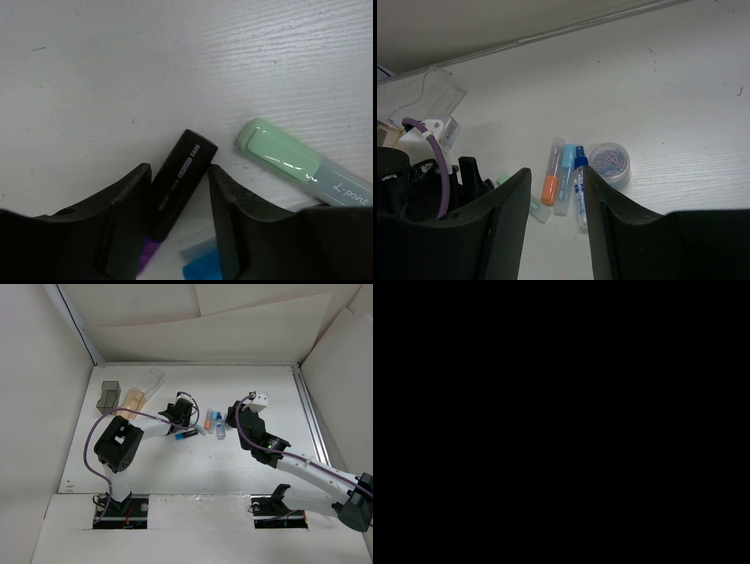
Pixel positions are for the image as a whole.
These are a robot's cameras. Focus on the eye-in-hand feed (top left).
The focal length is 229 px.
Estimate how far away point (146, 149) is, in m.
0.155
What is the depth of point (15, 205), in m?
0.176
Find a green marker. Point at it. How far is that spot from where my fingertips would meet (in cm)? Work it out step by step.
Where the fingertips would meet: pixel (179, 168), depth ≈ 14.9 cm
Green marker: pixel (285, 160), depth ≈ 12.8 cm
Ahead = object depth − fingertip depth = 12.8 − 14.9 = -2.1 cm
Right of the fingertips ≈ 6.1 cm
Down from the fingertips ≈ -0.6 cm
Distance = √(ahead² + right² + down²) = √((-2.1)² + 6.1² + (-0.6)²) = 6.5 cm
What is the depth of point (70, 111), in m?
0.158
